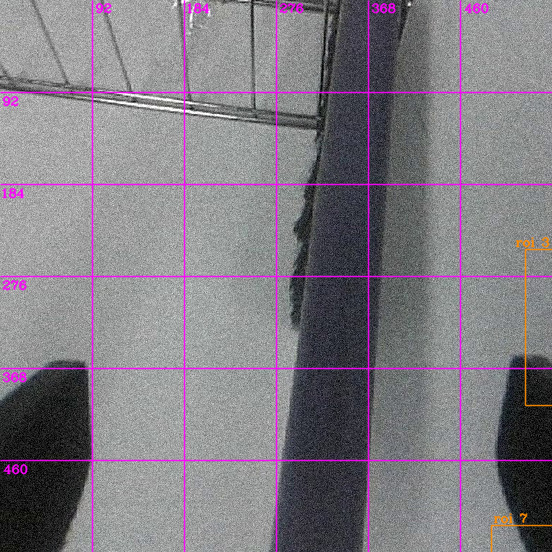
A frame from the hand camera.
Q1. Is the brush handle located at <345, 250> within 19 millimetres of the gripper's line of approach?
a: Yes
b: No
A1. b

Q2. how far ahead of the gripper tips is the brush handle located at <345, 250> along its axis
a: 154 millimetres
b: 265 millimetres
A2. a

